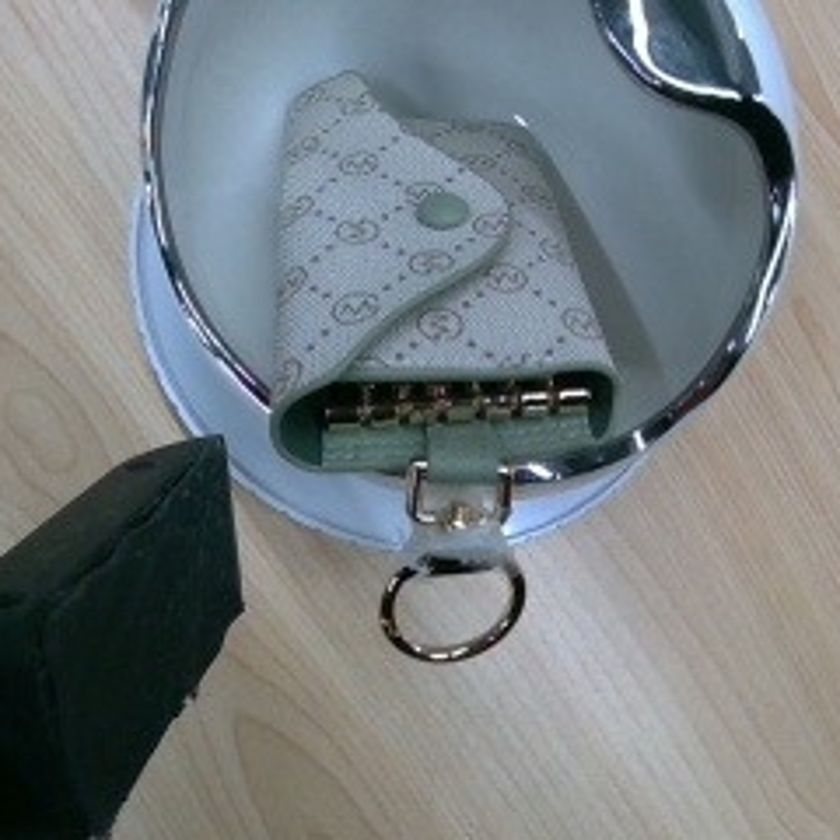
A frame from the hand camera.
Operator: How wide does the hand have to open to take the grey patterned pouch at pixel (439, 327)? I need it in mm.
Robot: around 57 millimetres
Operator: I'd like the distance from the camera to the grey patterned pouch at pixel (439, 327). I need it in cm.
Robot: around 13.6 centimetres
